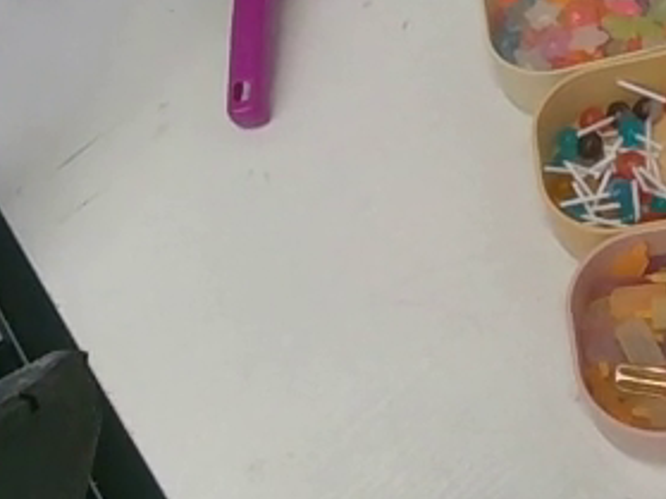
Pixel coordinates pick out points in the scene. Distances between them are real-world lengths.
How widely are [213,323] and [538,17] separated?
0.813ft

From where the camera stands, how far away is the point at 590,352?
1.521ft

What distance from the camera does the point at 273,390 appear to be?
1.777 feet

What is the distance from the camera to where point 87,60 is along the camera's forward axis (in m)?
0.724

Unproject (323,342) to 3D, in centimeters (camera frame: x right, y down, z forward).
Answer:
(-0.4, 4.9, 54.6)

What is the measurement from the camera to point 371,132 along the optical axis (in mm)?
607

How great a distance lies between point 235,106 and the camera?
62.7 centimetres

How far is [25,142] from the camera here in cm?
70.3

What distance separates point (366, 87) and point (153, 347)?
20.0cm

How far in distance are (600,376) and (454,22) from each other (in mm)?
267

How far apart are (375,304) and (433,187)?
0.250 ft

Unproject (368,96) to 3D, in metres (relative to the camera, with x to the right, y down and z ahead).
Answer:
(0.023, -0.092, 0.623)

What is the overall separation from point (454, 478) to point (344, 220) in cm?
16.6

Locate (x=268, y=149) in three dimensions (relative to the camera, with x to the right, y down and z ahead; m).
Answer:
(-0.038, -0.061, 0.628)

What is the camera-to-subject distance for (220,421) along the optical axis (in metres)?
0.542

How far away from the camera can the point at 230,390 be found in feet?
1.806

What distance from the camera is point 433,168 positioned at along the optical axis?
0.580 meters
